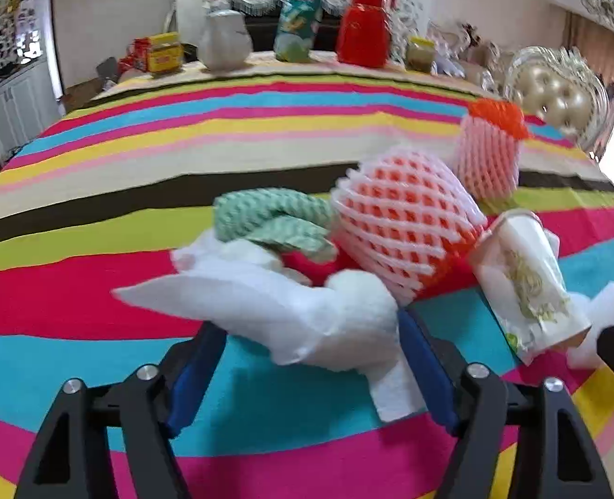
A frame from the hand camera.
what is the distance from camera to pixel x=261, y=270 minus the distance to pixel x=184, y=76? Approx. -0.395 metres.
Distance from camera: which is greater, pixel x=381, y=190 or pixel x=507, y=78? Pixel x=507, y=78.
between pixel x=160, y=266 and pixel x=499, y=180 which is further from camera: Pixel x=499, y=180.
